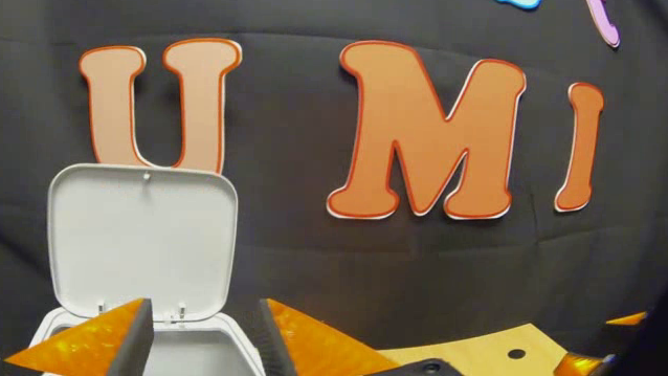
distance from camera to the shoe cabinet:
shoe cabinet not visible
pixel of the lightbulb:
not in frame
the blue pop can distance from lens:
not visible
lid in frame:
true
